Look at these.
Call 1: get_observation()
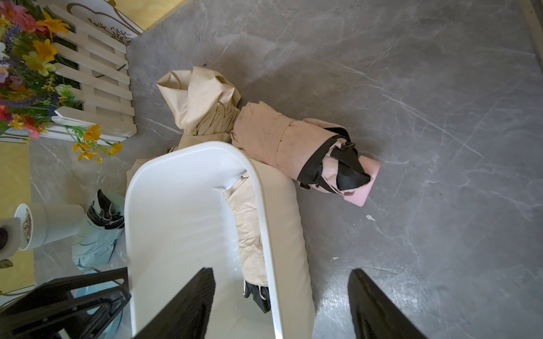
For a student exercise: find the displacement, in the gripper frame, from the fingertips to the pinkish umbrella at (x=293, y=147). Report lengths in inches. 0.7 right, 0.5 up, 5.7 forward
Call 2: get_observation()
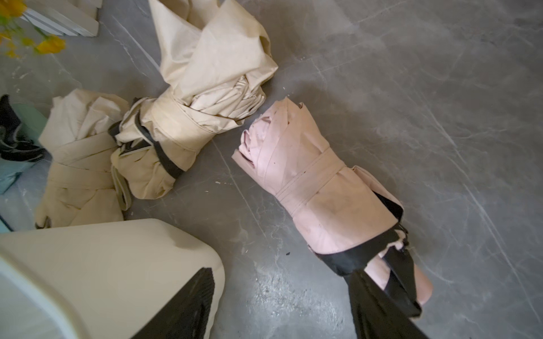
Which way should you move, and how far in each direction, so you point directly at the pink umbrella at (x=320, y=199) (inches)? 1.3 right, 0.2 up
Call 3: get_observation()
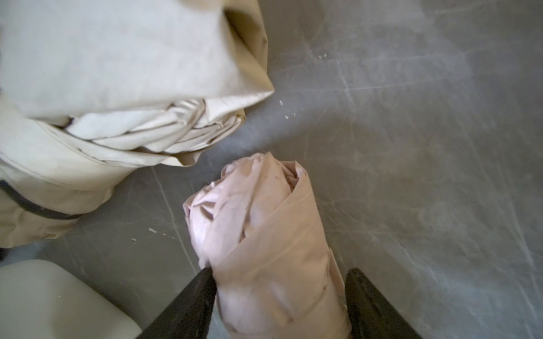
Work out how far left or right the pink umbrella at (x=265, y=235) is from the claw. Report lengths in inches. 0.2 left
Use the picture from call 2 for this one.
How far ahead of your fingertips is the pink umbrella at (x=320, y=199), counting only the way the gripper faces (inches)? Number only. 2.3
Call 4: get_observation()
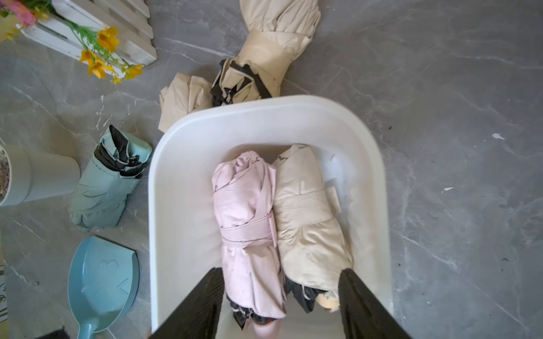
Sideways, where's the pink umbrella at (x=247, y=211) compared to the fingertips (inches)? 1.2 left
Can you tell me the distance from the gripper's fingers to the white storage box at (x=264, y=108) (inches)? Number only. 3.7
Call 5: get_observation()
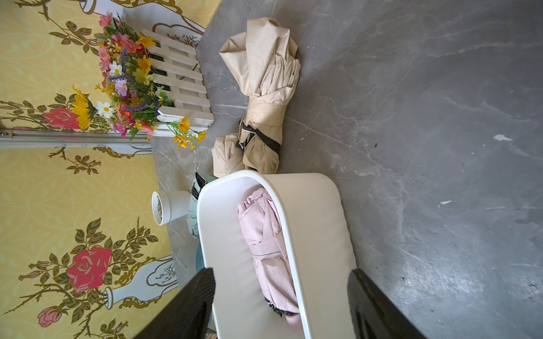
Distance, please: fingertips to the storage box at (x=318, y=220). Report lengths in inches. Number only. 4.4
